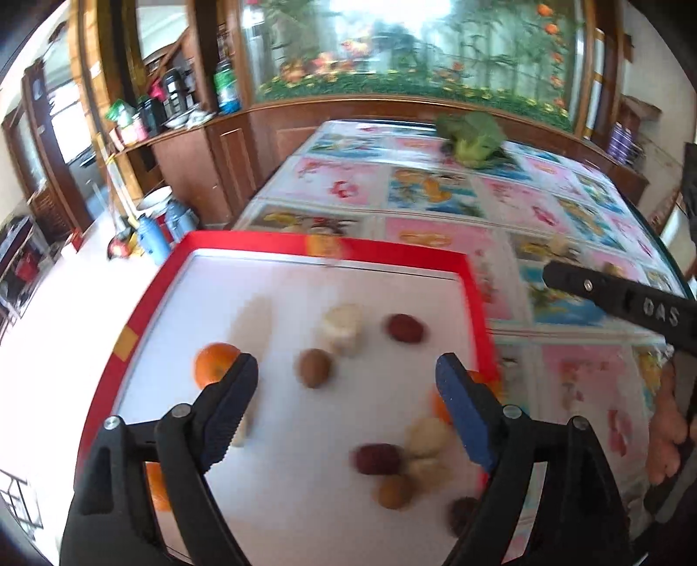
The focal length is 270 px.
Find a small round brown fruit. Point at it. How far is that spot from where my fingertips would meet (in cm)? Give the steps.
Where the fingertips would meet: at (345, 356), depth ≈ 13.1 cm
Small round brown fruit: at (313, 368), depth ≈ 15.3 cm
Ahead = object depth − fingertip depth = 15.3 − 13.1 = 2.2 cm
Right of the fingertips ≈ -1.9 cm
Down from the fingertips ≈ 1.3 cm
Straight-line distance = √(ahead² + right² + down²) = √(2.2² + (-1.9)² + 1.3²) = 3.2 cm
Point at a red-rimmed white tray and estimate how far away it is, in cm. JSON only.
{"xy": [291, 498], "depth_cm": 11.1}
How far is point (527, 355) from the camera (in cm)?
16.8
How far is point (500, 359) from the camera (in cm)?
16.9
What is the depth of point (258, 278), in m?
0.217
